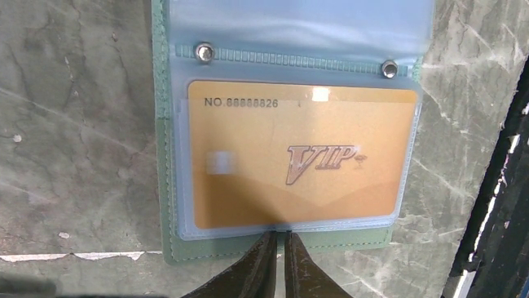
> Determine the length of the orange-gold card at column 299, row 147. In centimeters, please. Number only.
8.5
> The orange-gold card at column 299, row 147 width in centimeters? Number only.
5.3
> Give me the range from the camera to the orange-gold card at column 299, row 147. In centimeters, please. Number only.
13.1
